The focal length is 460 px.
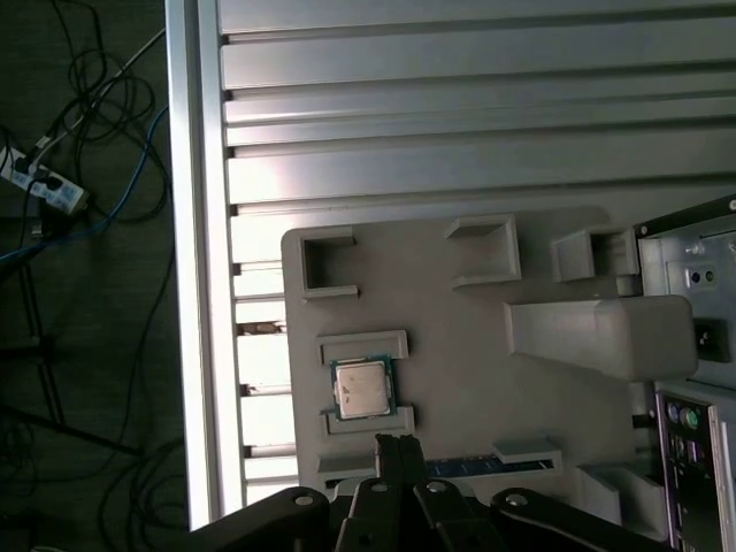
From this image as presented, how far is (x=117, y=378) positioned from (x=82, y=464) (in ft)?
0.744

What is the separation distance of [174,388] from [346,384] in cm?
99.0

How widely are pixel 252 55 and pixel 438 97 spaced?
0.131 meters

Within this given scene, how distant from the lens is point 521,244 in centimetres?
29.9

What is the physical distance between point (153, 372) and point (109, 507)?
13.80 inches

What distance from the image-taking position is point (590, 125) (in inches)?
12.28

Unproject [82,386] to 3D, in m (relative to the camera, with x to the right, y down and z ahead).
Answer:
(-0.717, 0.262, 1.128)

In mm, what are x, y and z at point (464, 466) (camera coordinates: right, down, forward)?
(59, 114, 280)

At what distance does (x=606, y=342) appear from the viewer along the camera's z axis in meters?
0.164

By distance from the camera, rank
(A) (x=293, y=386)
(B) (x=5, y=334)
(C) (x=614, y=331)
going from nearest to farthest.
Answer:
(C) (x=614, y=331) → (A) (x=293, y=386) → (B) (x=5, y=334)

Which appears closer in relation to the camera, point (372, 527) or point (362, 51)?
point (372, 527)

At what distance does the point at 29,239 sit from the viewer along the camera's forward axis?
109.4cm

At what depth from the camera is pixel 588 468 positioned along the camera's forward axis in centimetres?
29.0

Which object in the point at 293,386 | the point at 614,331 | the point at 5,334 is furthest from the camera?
the point at 5,334

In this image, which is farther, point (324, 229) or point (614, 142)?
point (614, 142)

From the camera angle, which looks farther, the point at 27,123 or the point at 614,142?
the point at 27,123

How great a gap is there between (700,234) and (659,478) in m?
0.158

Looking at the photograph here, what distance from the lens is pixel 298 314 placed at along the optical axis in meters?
0.294

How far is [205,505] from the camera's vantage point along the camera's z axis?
0.291m

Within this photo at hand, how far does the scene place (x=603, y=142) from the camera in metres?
0.310

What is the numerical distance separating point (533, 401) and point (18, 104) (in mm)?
1435

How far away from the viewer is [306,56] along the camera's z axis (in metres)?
0.311

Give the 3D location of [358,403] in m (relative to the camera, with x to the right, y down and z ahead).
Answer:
(-0.006, 0.074, 0.279)
